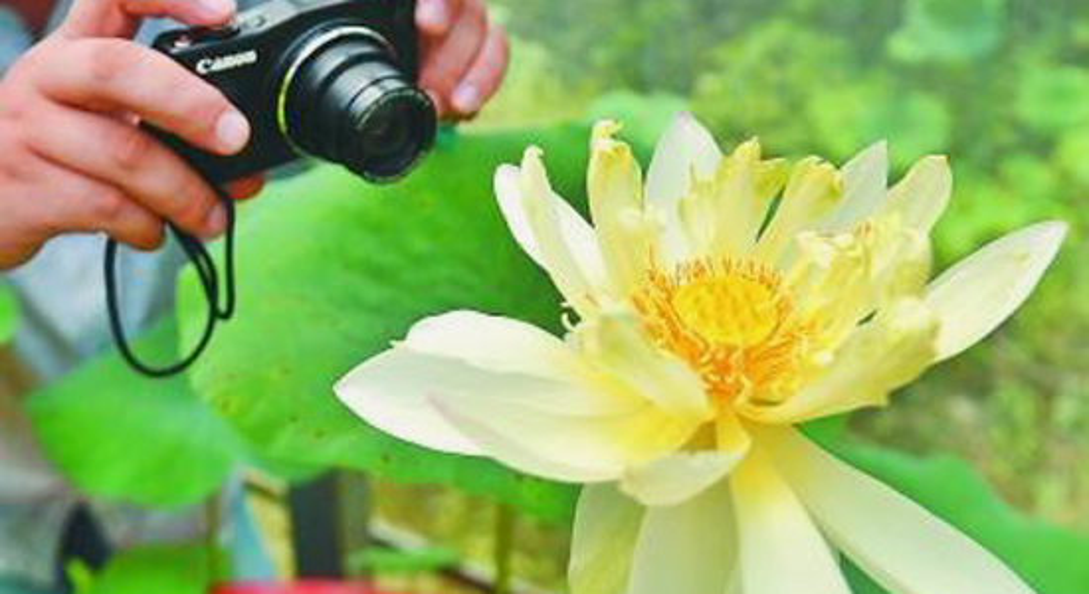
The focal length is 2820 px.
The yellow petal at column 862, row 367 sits 31.8 inches from the camera.
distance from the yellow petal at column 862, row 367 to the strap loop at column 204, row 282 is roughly 14.7 inches
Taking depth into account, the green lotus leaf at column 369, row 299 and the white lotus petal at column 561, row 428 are 12.6 inches apart.
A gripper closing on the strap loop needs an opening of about 2.1 inches.
